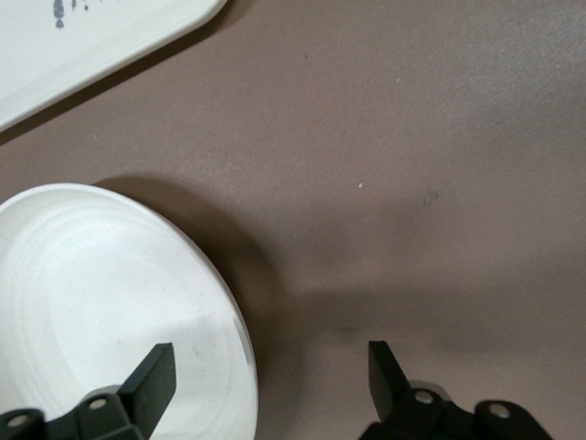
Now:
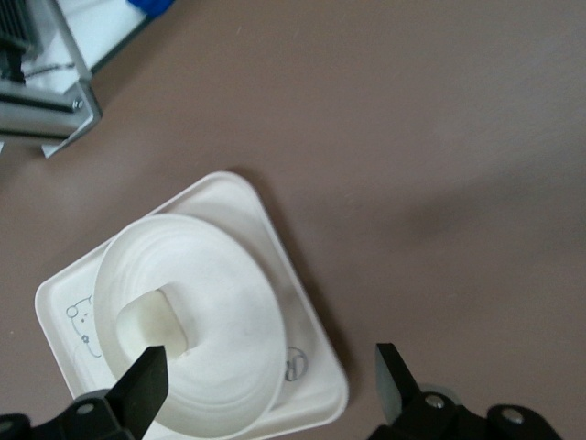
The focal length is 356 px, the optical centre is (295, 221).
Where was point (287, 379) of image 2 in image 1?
out of view
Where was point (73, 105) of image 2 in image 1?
out of view
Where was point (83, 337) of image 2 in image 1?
out of view
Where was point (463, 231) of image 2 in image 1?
out of view
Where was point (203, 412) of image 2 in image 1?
out of view
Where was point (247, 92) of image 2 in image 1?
out of view
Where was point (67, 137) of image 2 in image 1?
out of view
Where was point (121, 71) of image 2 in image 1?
out of view
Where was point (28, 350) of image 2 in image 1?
out of view
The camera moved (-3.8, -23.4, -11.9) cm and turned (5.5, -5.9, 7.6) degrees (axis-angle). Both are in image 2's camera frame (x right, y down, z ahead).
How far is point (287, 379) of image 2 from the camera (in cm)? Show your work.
Same point in image 1: out of view, so can't triangulate
Estimated depth ≈ 28.4 cm
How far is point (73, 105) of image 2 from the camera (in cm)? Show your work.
Same point in image 1: out of view, so can't triangulate
Estimated depth ≈ 32.4 cm
